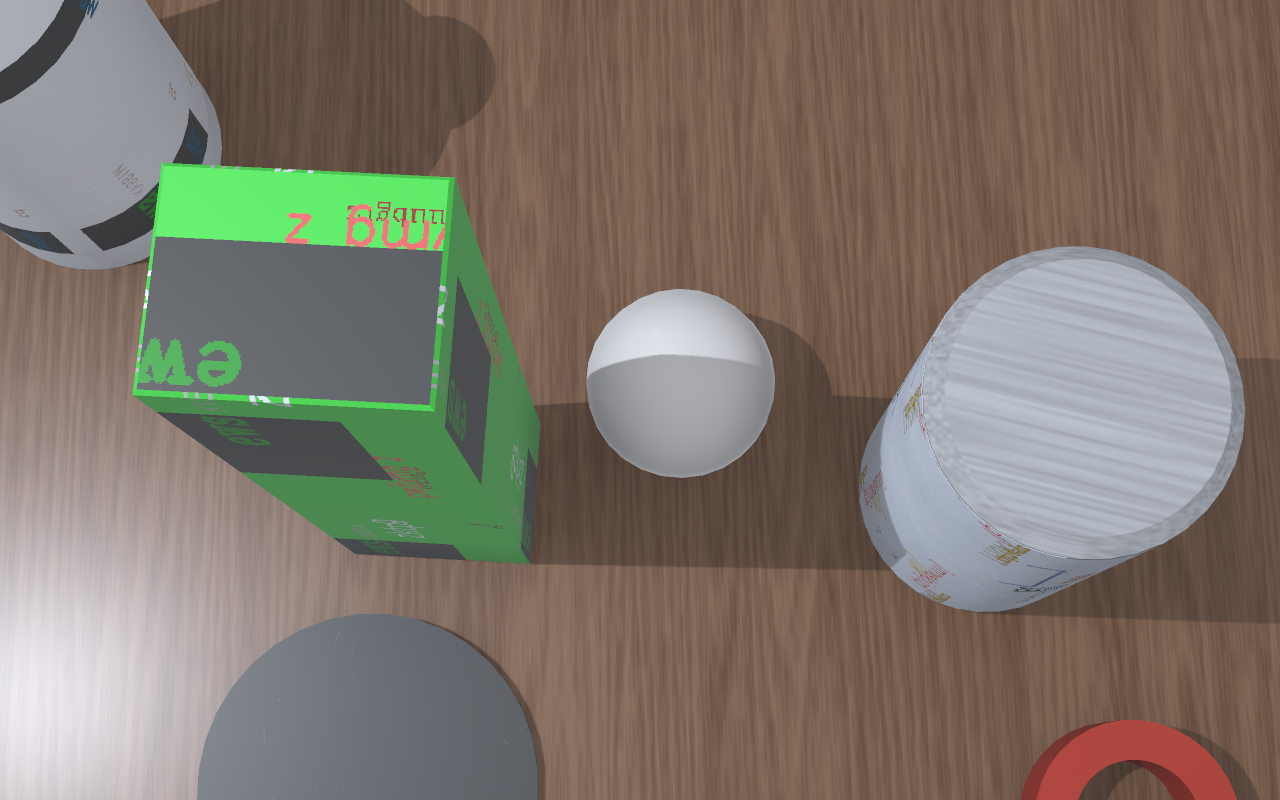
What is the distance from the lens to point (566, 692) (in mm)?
449

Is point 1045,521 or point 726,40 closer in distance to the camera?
point 1045,521

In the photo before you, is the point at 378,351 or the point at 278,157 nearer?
the point at 378,351

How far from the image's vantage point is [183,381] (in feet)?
0.865

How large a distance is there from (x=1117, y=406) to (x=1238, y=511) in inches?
5.45

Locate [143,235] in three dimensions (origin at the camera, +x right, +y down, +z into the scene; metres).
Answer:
(-0.137, -0.045, 0.463)

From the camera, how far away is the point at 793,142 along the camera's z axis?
0.482 metres

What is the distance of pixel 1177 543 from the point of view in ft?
1.496

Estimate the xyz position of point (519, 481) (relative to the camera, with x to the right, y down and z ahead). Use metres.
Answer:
(-0.030, 0.020, 0.411)

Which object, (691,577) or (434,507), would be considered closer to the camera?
(434,507)

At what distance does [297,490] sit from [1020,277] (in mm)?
157

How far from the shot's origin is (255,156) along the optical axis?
483 millimetres

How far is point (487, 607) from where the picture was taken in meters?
0.454

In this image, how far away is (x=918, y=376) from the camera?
355mm

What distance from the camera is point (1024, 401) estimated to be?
1.117ft

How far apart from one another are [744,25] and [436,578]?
0.183 metres

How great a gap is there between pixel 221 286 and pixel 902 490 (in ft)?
0.590
